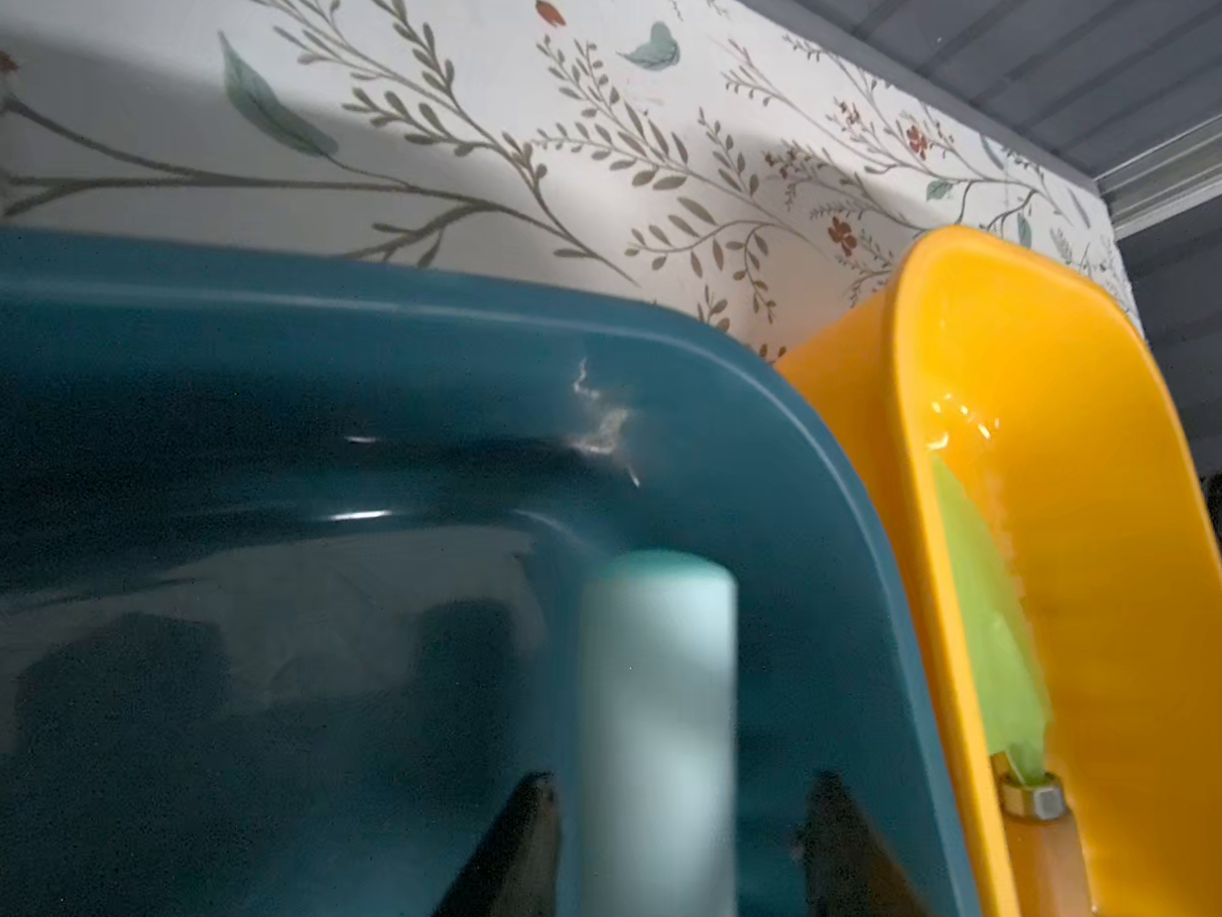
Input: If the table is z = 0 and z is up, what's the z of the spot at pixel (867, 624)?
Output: 5.9 centimetres
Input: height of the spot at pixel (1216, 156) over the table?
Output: 5.0 centimetres
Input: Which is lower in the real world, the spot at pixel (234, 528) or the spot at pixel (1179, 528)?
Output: the spot at pixel (234, 528)
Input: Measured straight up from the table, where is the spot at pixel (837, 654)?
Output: 5.1 centimetres
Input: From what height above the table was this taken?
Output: 13.5 centimetres
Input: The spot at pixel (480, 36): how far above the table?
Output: 0.0 centimetres
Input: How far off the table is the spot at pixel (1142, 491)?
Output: 4.9 centimetres
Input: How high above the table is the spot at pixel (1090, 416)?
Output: 4.3 centimetres
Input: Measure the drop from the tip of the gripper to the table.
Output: 4.9 centimetres
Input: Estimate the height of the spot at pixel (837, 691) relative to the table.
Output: 4.9 centimetres
